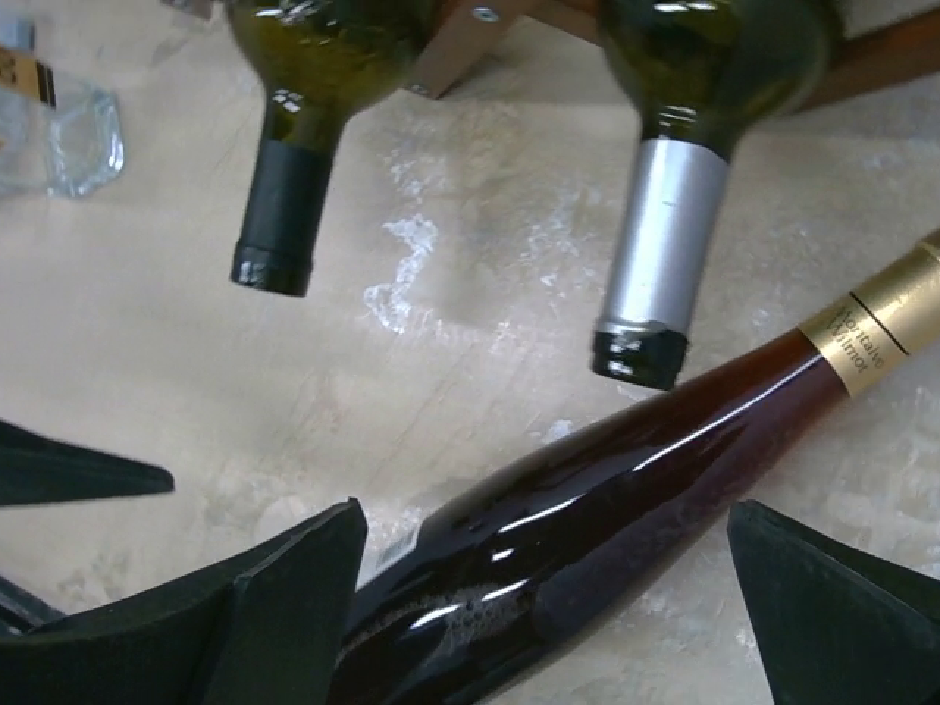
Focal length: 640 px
**Determine whether the gripper is lined up with the wine bottle at pixel (331,50) to a tolerance of 50 mm.**
No.

**Sideways move to line up with the label at pixel (11,66), please. [millimeters] No need to be exact.**
Left by 301 mm.

**What's the forward offset of the label at pixel (11,66) from the fingertips along the tool axis, in millimeters? No need to be exact.**
About 294 mm.

**Determine if the end effector, advanced 120 mm along its pointing direction, would still be short of the wine bottle at pixel (331,50).**
Yes.

